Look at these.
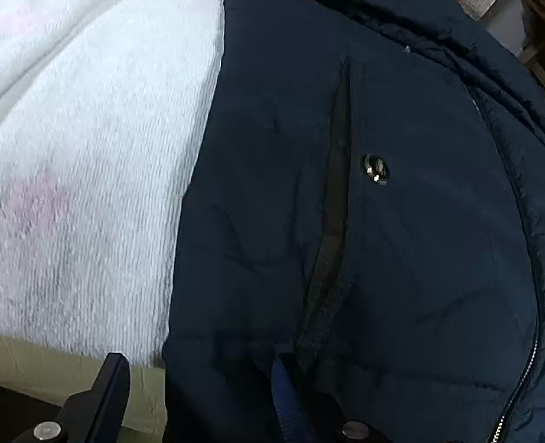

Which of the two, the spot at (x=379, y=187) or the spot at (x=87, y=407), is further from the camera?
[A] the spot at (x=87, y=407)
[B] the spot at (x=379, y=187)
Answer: B
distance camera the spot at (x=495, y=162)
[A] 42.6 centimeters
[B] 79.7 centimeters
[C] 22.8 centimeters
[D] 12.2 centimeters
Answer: C
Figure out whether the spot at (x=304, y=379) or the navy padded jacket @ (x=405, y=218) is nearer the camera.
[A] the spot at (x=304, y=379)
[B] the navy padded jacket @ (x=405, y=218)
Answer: A
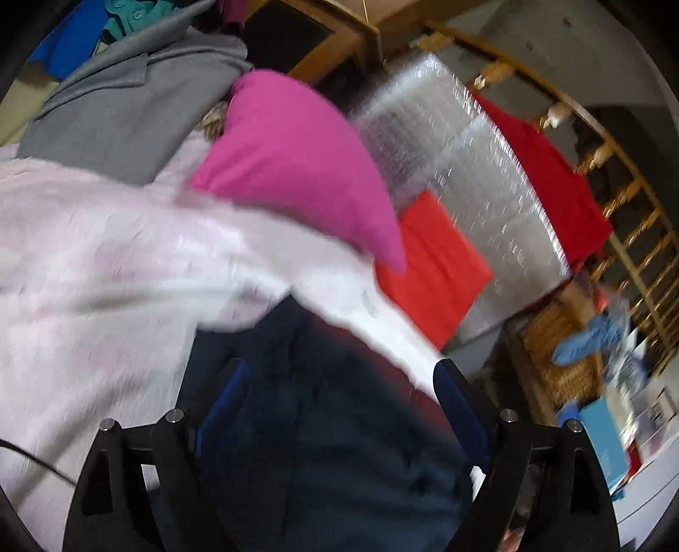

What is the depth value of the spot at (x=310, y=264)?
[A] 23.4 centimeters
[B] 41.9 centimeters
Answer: B
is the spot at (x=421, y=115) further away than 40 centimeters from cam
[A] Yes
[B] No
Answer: A
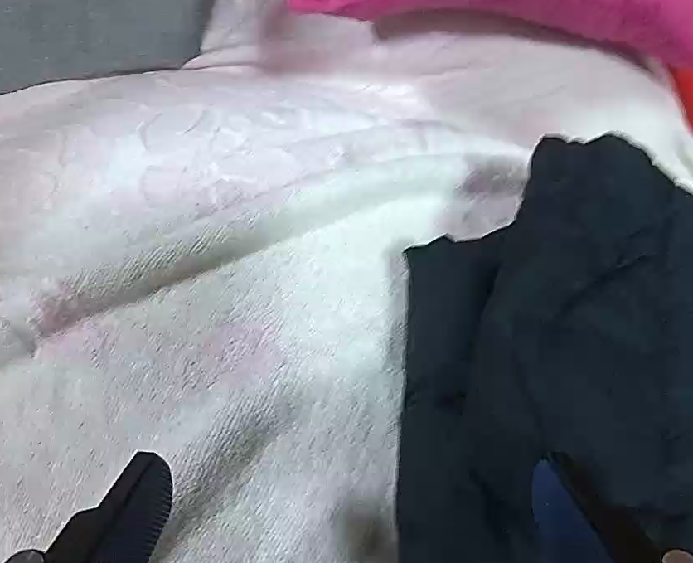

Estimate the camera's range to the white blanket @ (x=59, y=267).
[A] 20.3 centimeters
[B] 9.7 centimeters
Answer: A
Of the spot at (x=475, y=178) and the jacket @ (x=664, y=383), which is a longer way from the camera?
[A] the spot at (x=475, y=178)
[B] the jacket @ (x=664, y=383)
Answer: A
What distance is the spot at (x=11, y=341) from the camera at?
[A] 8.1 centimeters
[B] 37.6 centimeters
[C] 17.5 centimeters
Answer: C
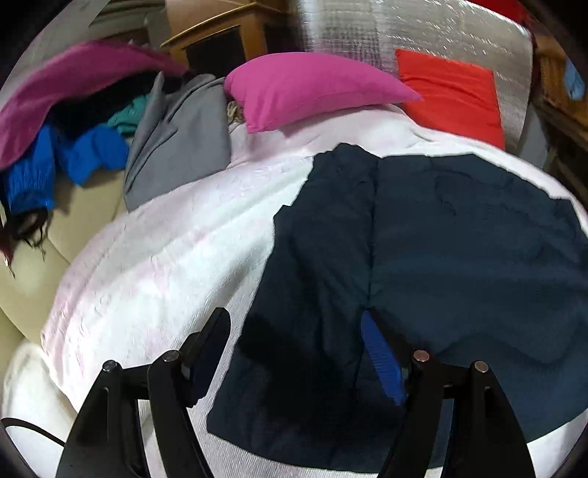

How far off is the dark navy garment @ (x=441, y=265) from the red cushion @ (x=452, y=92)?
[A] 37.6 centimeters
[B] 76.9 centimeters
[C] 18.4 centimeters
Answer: B
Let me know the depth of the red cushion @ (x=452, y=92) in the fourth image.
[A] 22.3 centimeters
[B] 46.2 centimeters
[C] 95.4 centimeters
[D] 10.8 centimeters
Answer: B
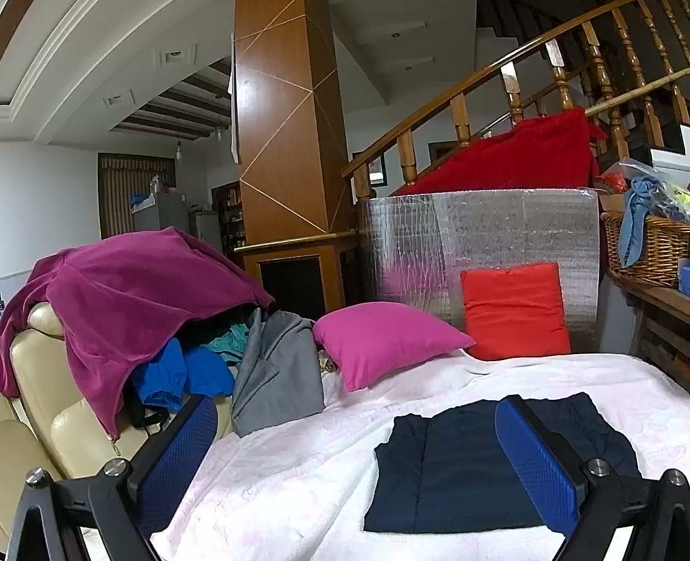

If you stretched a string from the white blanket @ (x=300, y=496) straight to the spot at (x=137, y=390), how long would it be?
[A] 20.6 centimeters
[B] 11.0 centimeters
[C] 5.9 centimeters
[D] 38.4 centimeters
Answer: D
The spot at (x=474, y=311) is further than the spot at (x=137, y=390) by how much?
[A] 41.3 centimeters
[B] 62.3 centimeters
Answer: B
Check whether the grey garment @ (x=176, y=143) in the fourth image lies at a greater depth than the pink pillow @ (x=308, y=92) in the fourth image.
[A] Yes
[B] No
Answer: A
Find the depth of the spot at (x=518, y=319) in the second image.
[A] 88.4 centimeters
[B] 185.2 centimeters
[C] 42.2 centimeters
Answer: A
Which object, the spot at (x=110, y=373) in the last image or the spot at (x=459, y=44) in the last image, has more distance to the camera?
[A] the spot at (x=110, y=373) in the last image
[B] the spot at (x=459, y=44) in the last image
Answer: B
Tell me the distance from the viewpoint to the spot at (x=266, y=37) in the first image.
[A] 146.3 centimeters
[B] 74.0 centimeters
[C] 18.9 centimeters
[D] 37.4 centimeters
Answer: C
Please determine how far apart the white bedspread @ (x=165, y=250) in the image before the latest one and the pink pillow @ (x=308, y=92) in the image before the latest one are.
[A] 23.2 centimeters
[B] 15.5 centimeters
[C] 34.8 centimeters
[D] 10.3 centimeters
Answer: C
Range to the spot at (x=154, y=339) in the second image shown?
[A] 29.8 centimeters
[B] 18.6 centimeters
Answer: B
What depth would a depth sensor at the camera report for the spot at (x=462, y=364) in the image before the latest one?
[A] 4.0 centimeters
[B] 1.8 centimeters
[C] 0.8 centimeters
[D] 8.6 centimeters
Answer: D
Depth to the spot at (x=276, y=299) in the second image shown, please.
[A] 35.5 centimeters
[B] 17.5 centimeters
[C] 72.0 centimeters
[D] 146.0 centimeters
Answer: A
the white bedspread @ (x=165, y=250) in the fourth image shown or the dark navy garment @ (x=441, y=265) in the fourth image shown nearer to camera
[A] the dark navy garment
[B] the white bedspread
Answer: A
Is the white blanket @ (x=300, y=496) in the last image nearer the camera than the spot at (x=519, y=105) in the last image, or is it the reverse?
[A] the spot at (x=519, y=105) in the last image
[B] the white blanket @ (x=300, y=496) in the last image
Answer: B
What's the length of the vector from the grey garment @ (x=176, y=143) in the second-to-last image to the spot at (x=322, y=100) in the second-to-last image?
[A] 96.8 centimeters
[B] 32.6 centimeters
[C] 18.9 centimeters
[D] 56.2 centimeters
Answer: B
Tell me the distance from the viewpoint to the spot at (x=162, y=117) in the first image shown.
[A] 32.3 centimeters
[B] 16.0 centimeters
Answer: B
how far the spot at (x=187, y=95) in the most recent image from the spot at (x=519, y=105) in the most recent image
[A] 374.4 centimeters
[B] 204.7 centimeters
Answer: A
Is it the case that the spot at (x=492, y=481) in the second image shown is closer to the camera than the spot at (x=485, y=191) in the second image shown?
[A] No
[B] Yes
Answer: B
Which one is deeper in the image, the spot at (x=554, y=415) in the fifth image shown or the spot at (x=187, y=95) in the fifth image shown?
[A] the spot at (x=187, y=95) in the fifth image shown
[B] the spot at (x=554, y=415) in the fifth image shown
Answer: A
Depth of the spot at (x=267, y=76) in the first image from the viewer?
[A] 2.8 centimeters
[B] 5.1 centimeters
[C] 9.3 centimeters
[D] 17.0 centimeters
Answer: D
